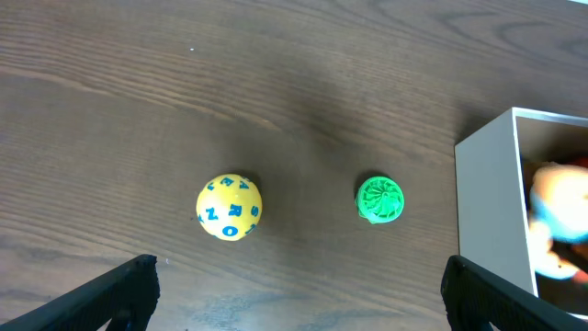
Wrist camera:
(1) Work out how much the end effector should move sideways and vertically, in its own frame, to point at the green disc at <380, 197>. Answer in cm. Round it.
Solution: Right by 9 centimetres, then down by 10 centimetres
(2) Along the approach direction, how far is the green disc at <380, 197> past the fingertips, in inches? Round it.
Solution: About 8 inches
